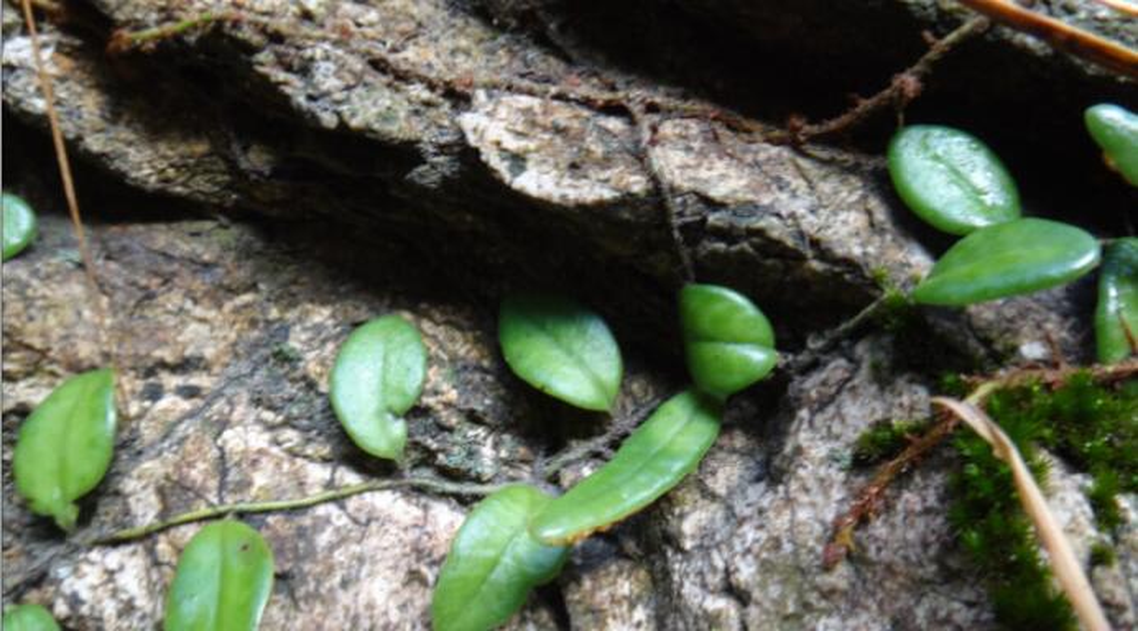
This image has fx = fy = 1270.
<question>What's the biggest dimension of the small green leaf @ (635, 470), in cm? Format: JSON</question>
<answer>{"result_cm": 3.1}</answer>
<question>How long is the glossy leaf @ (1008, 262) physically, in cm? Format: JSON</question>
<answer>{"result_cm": 2.4}</answer>
